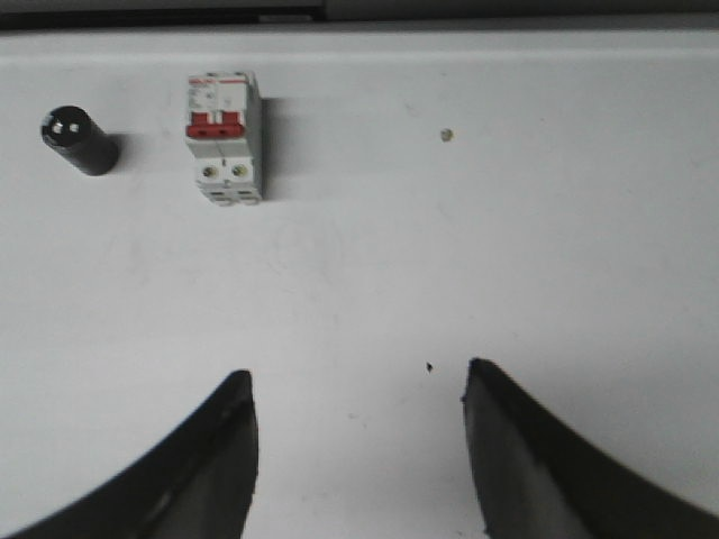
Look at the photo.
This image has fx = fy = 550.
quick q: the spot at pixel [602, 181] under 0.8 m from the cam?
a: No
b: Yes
b
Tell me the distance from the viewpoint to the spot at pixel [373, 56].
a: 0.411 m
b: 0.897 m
a
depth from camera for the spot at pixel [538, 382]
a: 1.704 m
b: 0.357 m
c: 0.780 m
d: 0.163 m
b
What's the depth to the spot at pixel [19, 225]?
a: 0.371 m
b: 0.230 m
a
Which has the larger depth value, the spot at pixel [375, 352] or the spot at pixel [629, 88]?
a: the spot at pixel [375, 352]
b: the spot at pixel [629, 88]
b
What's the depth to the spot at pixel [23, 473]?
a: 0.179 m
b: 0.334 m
b
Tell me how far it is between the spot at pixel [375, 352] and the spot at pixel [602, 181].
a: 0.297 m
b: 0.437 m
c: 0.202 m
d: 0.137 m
c
